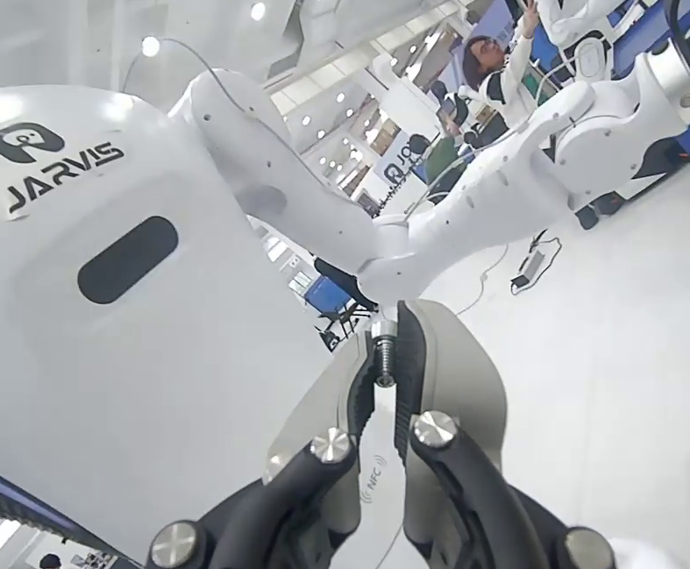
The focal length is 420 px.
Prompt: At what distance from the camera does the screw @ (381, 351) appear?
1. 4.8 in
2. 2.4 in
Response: 1. 4.8 in

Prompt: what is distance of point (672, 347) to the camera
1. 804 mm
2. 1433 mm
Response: 2. 1433 mm

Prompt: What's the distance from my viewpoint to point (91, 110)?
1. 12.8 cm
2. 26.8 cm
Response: 2. 26.8 cm

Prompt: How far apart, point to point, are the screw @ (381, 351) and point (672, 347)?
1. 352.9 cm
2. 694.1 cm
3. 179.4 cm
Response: 3. 179.4 cm

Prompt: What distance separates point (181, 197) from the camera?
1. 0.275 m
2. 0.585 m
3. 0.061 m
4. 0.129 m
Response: 1. 0.275 m

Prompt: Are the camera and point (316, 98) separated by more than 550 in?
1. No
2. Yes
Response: 1. No

